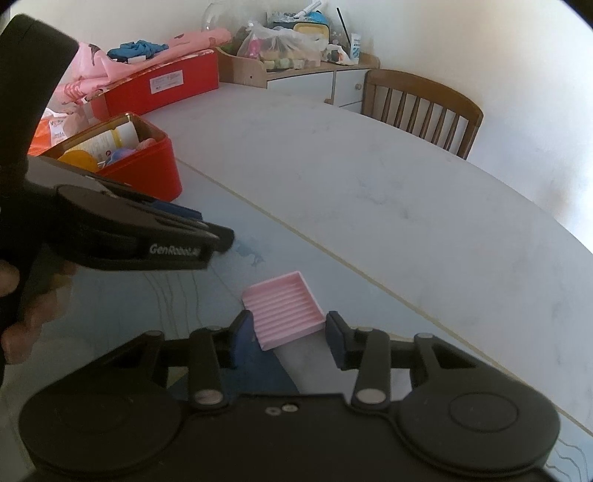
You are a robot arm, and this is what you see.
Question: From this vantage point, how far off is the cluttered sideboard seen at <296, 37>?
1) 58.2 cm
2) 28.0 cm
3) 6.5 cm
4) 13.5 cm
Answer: 1)

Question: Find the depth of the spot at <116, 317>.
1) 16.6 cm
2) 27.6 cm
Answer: 1)

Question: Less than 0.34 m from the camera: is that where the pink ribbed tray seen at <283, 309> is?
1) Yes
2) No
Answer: 1)

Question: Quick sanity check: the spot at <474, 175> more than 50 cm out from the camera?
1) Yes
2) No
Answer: 2)

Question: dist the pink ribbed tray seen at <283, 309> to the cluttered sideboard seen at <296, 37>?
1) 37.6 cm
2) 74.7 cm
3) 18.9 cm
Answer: 2)

